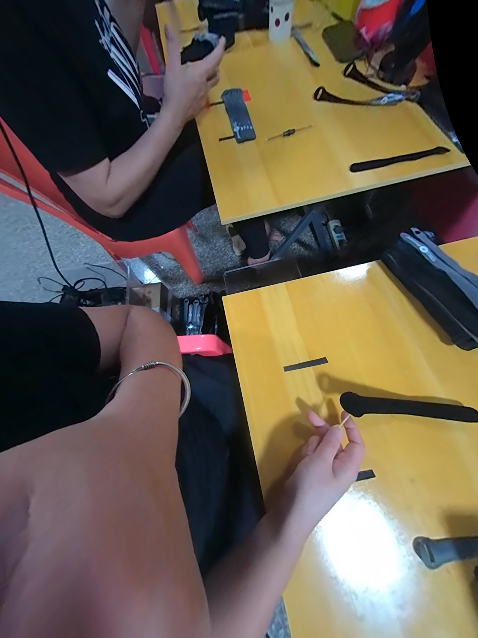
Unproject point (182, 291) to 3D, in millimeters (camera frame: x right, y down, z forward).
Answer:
(-275, -133, 991)

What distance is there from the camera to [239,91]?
0.583 metres

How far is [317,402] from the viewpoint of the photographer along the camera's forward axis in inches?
12.55

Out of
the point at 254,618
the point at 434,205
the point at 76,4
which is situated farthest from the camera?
the point at 434,205

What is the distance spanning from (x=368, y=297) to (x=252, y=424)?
29.9 cm

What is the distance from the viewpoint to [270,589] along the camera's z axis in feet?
0.699

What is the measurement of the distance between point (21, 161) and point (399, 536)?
3.487 feet

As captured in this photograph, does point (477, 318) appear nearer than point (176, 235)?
Yes

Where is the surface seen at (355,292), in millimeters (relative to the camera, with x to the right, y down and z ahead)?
(216, -49, 373)

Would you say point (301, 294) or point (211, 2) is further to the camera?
point (211, 2)

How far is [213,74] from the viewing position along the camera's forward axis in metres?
0.428

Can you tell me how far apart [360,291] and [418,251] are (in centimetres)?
10.4

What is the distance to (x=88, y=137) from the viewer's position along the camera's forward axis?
0.483 metres

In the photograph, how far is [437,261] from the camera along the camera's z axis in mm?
330

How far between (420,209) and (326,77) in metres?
0.637

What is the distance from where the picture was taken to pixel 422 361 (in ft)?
1.075

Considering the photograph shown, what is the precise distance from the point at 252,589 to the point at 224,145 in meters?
0.773

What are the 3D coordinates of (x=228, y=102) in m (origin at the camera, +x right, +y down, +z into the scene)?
(-0.028, -0.599, 0.558)

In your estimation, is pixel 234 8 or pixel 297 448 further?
pixel 234 8

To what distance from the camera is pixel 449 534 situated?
263mm

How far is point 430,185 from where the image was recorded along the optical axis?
0.837 metres

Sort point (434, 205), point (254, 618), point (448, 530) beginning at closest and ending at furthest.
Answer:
point (254, 618)
point (448, 530)
point (434, 205)

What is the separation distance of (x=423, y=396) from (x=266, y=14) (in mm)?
1500
